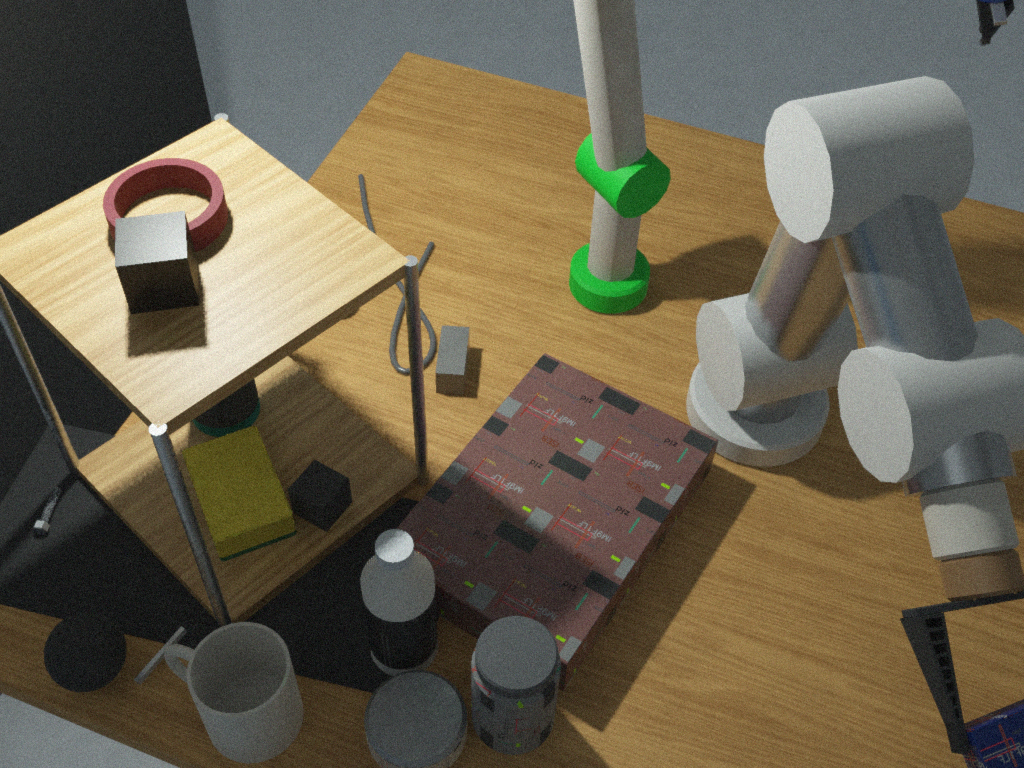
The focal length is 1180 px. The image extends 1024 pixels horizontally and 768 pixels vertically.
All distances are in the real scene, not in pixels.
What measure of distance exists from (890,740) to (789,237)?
0.437 metres

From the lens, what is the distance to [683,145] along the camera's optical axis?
59.12 inches

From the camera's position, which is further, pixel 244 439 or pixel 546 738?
pixel 244 439

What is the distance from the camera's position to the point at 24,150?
1.478 m

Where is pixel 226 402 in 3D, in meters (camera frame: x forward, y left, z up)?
(1.138, 0.275, -0.018)

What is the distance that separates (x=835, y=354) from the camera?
1.106 m

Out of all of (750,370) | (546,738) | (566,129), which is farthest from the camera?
(566,129)

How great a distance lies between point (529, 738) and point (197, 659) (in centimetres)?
27.6

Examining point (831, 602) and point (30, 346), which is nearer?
point (831, 602)

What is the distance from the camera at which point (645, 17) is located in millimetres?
2975

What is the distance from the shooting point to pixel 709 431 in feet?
3.881

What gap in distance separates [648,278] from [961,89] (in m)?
1.863

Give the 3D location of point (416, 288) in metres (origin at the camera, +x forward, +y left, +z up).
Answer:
(0.948, 0.077, 0.077)

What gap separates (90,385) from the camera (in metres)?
1.780

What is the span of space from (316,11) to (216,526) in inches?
85.68

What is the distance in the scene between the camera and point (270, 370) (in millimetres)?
1233

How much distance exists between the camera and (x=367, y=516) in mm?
1124
